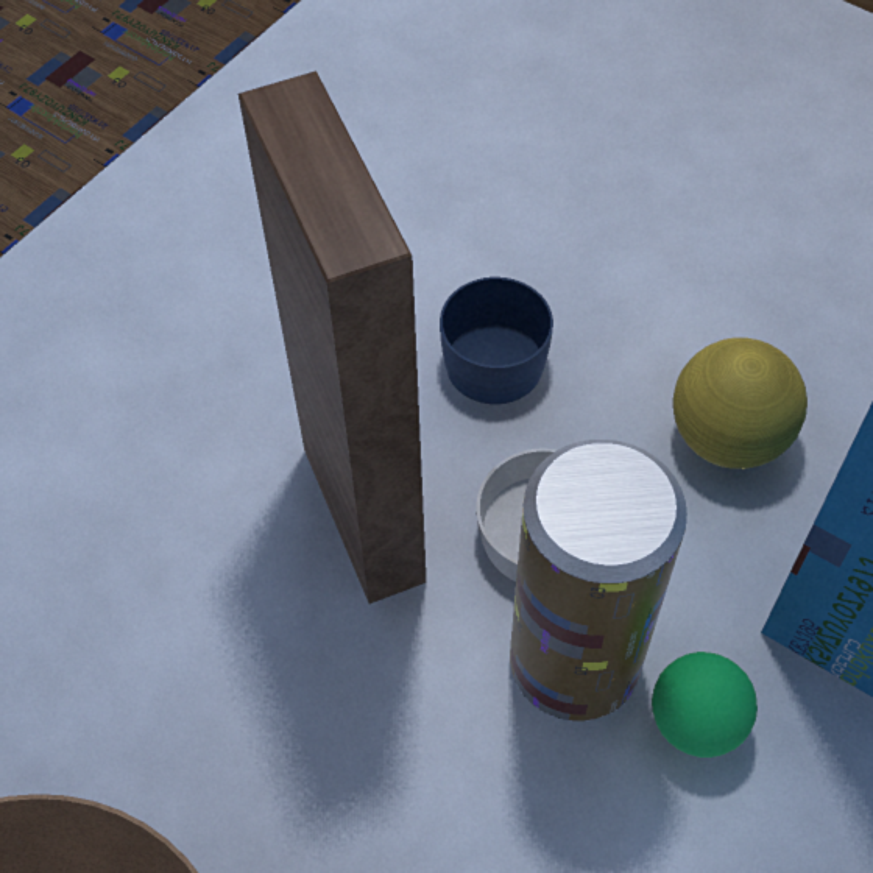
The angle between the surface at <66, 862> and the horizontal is 60°.
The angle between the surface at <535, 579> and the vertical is 0°.
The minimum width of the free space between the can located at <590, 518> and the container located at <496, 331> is 100 millimeters.
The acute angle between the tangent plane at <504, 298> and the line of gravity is 4°.
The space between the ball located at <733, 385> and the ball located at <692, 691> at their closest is 88 millimeters.
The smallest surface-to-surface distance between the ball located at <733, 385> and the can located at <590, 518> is 76 millimeters.
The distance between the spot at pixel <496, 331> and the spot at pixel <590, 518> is 218 millimeters.
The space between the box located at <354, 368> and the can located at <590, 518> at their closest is 44 millimeters.
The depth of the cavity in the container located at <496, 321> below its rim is 31 millimeters.
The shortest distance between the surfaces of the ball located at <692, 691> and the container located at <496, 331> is 146 millimeters.
